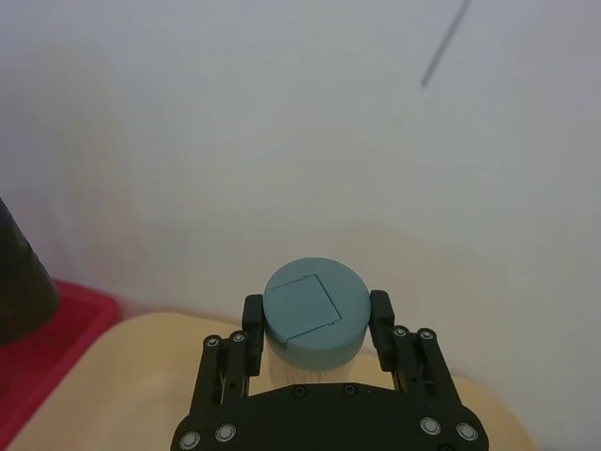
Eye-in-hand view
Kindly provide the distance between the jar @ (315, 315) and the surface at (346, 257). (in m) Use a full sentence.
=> The direct distance between the jar @ (315, 315) and the surface at (346, 257) works out to 0.129 m.
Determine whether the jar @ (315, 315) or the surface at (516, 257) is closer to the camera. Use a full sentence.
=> When the jar @ (315, 315) and the surface at (516, 257) are compared by distance to the camera, the closer is the jar @ (315, 315).
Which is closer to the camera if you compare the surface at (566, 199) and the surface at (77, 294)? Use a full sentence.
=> Comparing the surface at (566, 199) and the surface at (77, 294), the smaller distance from the camera belongs to the surface at (566, 199).
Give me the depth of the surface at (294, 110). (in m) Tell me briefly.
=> The surface at (294, 110) sits 0.235 m from the camera.
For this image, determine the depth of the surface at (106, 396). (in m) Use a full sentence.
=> In camera coordinates, the surface at (106, 396) has a depth of 0.312 m.
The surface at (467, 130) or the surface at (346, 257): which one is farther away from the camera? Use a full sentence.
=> Comparing how far the surface at (467, 130) and the surface at (346, 257) are from the camera, the farther is the surface at (346, 257).
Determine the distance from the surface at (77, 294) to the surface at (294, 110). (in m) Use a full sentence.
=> The actual distance between the surface at (77, 294) and the surface at (294, 110) is close to 0.262 m.
